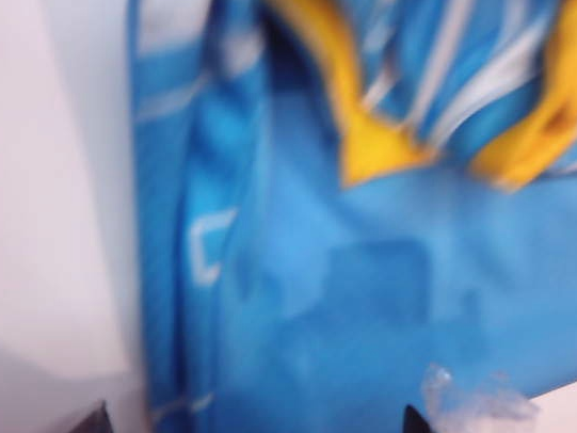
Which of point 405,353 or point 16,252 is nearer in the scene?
point 16,252

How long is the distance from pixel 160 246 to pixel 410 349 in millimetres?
84

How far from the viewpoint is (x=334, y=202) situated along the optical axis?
0.430 ft

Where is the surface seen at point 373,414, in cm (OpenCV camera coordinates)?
(2.6, 6.1, 14.7)

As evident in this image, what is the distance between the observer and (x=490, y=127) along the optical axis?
0.124m

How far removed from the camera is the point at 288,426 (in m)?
0.135

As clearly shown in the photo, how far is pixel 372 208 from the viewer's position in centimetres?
13.6

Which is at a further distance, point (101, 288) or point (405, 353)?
point (405, 353)

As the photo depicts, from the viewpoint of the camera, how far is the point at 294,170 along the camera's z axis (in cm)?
12.5

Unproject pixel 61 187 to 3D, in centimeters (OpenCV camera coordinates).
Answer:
(-4.9, -0.6, 10.6)

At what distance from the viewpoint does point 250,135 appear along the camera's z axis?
113 mm

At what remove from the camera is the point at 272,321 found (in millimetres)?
129

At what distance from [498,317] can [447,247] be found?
0.036m

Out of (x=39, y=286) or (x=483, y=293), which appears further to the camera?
(x=483, y=293)

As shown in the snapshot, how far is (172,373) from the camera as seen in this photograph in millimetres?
119

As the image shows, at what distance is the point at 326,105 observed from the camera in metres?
0.124

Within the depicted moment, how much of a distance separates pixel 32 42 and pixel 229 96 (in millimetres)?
40

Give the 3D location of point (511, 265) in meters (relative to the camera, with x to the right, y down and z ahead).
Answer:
(0.076, 0.016, 0.162)

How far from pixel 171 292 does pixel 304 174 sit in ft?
0.146
